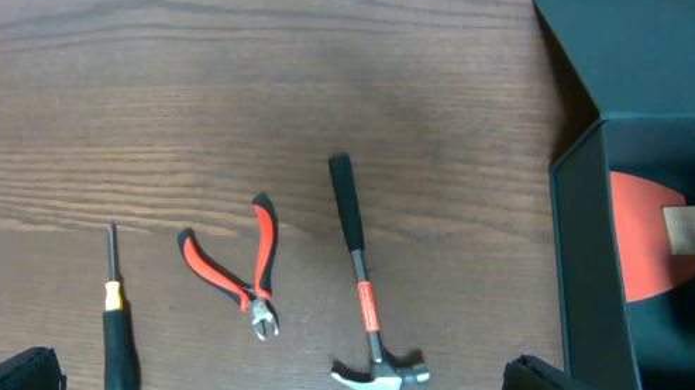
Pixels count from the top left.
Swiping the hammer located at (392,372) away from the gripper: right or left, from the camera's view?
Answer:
right
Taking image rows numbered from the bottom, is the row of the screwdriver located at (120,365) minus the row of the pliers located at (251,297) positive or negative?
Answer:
negative
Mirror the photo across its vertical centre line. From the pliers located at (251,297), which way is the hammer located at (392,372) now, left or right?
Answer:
left
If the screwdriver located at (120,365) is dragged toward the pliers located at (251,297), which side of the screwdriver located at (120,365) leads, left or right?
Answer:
right
